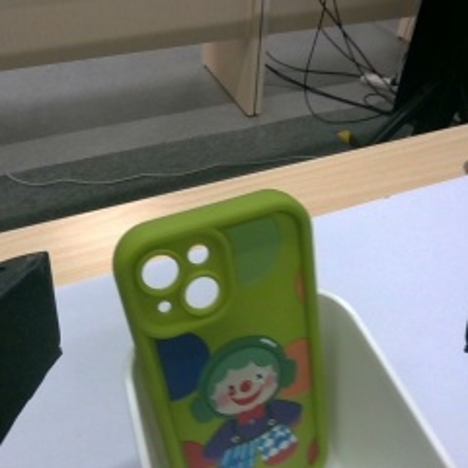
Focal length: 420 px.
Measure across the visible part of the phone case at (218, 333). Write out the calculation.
Real size ≈ 7.5 cm
Edge pixels: (135, 341), (316, 325)
Size in the image = √((316 - 135)² + (341 - 325)²) = 182 px
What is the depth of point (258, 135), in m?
1.686
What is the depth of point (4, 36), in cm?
128.6
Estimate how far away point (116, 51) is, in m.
1.459
